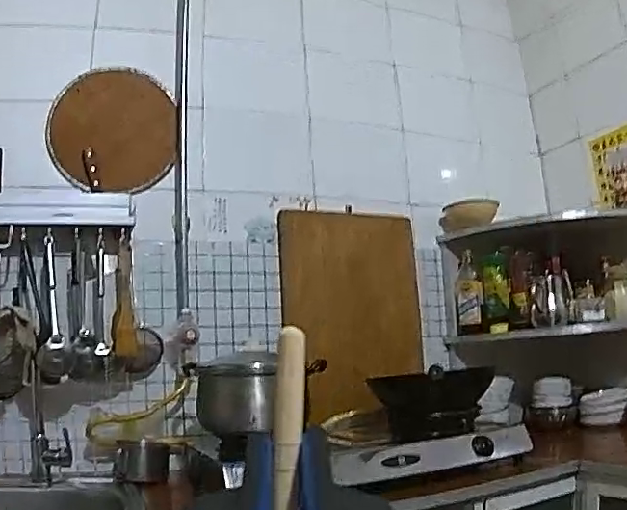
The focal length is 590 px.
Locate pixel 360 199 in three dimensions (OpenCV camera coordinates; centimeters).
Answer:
(14.3, -16.9, 178.8)

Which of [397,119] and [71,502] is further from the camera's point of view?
[397,119]

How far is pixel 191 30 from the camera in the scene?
1.679 m

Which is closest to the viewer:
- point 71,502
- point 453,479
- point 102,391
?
point 71,502

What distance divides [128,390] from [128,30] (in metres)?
1.026

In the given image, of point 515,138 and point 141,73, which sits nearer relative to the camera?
point 141,73

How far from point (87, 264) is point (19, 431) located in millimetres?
451

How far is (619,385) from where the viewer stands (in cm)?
169.7

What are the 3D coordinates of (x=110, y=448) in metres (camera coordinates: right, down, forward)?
(-0.483, 0.459, 1.303)

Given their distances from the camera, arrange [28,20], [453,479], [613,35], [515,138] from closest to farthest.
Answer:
[453,479]
[28,20]
[613,35]
[515,138]

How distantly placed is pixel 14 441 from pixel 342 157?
48.18 inches

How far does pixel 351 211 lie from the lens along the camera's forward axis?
5.790 feet

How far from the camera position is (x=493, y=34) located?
7.213 ft

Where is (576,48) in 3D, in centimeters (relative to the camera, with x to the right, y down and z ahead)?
(97.3, -76.9, 195.2)

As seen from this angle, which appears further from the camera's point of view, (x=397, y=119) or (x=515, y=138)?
(x=515, y=138)

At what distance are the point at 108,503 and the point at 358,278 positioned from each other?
949mm

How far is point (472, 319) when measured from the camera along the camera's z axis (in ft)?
5.767

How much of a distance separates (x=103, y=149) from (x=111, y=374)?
58.8cm

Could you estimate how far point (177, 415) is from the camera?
4.667 feet

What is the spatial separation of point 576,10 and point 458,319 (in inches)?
48.98

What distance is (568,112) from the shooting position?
2.000 metres

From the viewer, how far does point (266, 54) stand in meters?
1.763

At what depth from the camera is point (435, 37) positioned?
6.765 feet
